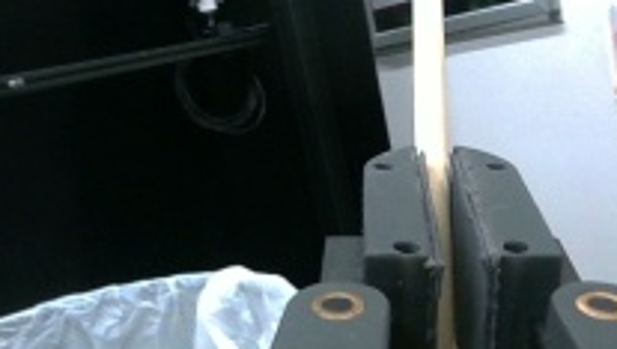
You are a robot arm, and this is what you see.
more remote of point column 186, row 326 and point column 49, row 252: Point column 49, row 252.
point column 90, row 299 camera depth: 0.38 m.
3D distance between point column 13, row 243 and point column 186, row 326: 1.18 m.
camera-nearest of point column 13, row 243 and point column 236, row 123: Point column 13, row 243.
point column 123, row 278 z-depth: 1.57 m.
spatial distance point column 236, row 123 to point column 123, row 278: 0.48 m.
distance from camera to point column 538, row 201: 1.71 m.
